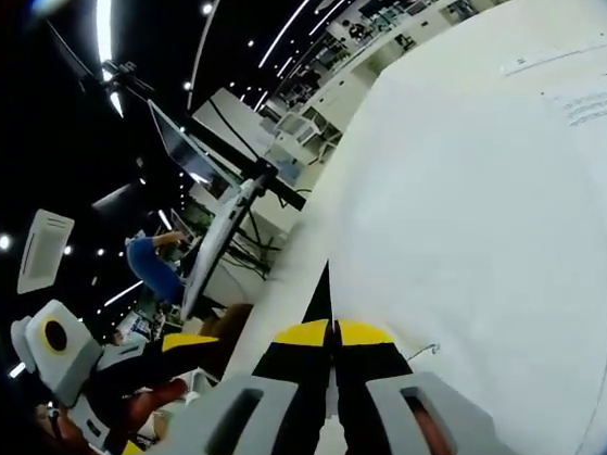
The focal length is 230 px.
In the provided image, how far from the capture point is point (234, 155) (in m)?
0.504

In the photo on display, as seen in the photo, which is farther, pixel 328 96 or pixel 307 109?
pixel 307 109

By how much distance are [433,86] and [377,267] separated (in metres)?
0.371

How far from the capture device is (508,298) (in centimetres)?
8.9

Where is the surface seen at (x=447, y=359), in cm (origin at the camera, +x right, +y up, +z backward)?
(8.6, -8.3, -10.3)

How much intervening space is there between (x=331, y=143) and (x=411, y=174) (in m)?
2.953

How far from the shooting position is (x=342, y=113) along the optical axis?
92.91 inches

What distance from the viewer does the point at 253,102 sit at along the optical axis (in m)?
4.970

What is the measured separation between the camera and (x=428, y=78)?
1.188 feet

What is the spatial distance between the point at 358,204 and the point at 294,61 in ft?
19.077

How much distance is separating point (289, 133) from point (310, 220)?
2.990 m

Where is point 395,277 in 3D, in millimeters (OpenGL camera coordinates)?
(79, -44, -185)

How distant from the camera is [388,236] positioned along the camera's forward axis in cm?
22.5

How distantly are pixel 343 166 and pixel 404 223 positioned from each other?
0.267 m

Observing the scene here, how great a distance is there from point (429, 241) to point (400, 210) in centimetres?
6.6

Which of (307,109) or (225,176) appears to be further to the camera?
(307,109)

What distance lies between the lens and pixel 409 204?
22.1cm

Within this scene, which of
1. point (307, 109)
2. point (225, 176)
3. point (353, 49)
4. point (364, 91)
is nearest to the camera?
point (225, 176)

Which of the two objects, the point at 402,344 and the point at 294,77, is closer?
the point at 402,344

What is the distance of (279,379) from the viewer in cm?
6.3

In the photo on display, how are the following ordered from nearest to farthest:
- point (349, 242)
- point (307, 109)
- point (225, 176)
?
point (349, 242) < point (225, 176) < point (307, 109)

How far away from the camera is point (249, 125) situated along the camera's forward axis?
4159 mm

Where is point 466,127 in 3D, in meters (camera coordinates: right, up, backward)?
(0.187, 0.118, -0.200)
